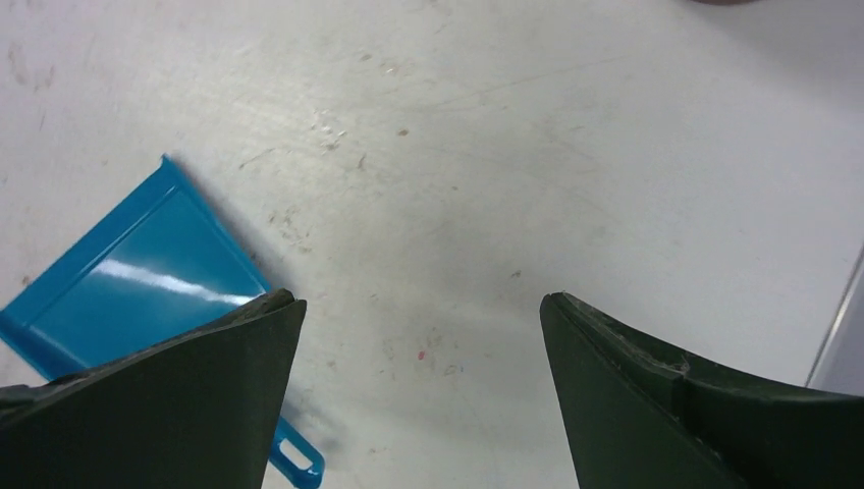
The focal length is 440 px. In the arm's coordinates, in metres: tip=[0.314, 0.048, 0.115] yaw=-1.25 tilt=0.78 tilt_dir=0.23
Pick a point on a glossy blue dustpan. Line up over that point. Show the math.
Glossy blue dustpan: at (157, 272)
Going straight down, the gripper lands at: (404, 257)
Error right in the picture ≈ -0.138 m
Error up in the picture ≈ -0.007 m
Picture right, in the arm's axes = (cos(yaw), sin(yaw)) = (cos(-1.25), sin(-1.25)) = (0.315, -0.949)
Picture up, in the arm's axes = (-sin(yaw), cos(yaw)) = (0.949, 0.315)
Move = error right * picture right + error up * picture up = -0.138 * (0.315, -0.949) + (-0.007) * (0.949, 0.315) = (-0.050, 0.129) m
Target = tip + move = (0.314, 0.048) + (-0.050, 0.129) = (0.264, 0.177) m
Length of the move = sqrt((-0.050)^2 + 0.129^2) = 0.138 m
Lined up before moving (within 0.02 m)? 0.138 >= 0.02, so no
